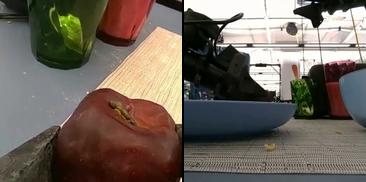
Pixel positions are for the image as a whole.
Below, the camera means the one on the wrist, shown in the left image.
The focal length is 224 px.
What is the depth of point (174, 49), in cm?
32.4
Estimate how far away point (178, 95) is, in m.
0.239
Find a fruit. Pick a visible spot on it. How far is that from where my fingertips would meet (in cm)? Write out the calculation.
Where the fingertips would meet: pixel (117, 138), depth ≈ 11.0 cm
Fruit: pixel (117, 154), depth ≈ 8.0 cm
Forward = object depth − fingertip depth = 8.0 − 11.0 = -3.0 cm
Right of the fingertips ≈ -0.3 cm
Down from the fingertips ≈ 0.0 cm
Total distance = √(forward² + right² + down²) = √((-3.0)² + (-0.3)² + 0.0²) = 3.0 cm
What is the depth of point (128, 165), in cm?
7.8
